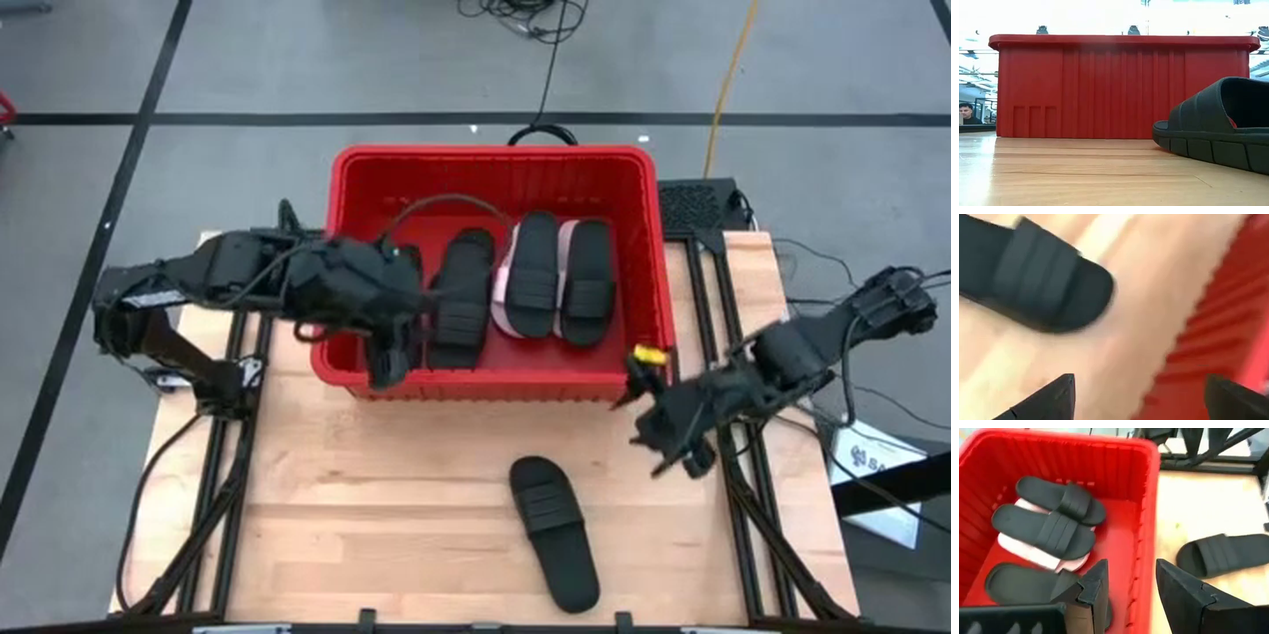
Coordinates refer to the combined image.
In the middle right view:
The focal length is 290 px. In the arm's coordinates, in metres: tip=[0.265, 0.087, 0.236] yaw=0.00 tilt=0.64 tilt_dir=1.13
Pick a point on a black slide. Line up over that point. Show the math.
Black slide: at (996, 264)
Spot straight below the gripper: (1057, 393)
Error right in the picture ≈ -0.078 m
Error up in the picture ≈ 0.138 m
Picture right, in the arm's axes = (cos(yaw), sin(yaw)) = (cos(0.00), sin(0.00)) = (1.000, 0.000)
Picture up, in the arm's axes = (-sin(yaw), cos(yaw)) = (0.000, 1.000)
Move = error right × picture right + error up × picture up = -0.078 × (1.000, 0.000) + 0.138 × (0.000, 1.000) = (-0.078, 0.138) m
Goal = tip + move = (0.265, 0.087) + (-0.078, 0.138) = (0.187, 0.225) m
Distance to move = √((-0.078)² + 0.138²) = 0.159 m
Lined up already (within 0.02 m)? 0.159 ≥ 0.02, so no
